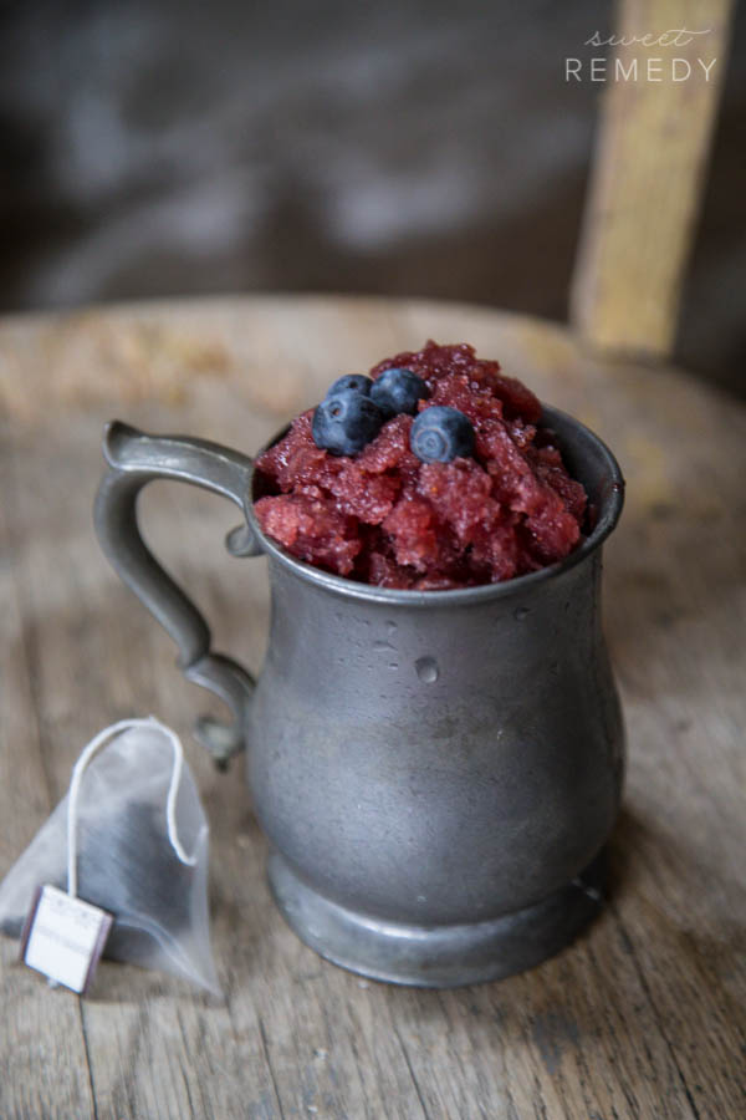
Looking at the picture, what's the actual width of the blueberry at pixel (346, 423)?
0.016 m
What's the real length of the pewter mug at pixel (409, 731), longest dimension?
0.163 m
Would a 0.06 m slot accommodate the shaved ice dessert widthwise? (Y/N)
N
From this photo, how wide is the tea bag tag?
0.023 m
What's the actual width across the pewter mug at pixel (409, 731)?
0.116 m
